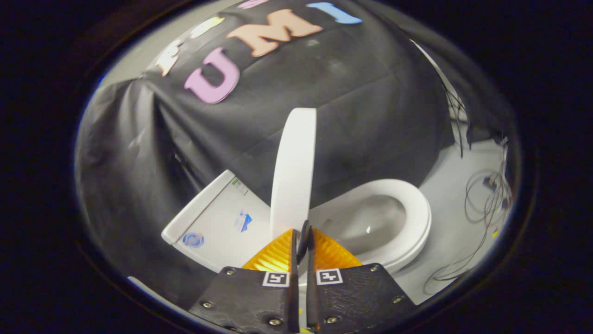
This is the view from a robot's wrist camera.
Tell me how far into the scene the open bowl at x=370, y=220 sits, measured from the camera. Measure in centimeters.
Looks like 42.3cm.
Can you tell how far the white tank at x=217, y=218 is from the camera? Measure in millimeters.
324mm from the camera.
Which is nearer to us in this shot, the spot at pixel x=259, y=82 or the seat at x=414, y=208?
That would be the seat at x=414, y=208.
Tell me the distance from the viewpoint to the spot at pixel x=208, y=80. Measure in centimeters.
Looks like 52.4cm.
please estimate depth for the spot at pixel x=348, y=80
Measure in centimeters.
That's 49.9cm.
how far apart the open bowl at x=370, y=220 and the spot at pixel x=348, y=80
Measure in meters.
Best guess: 0.616m.
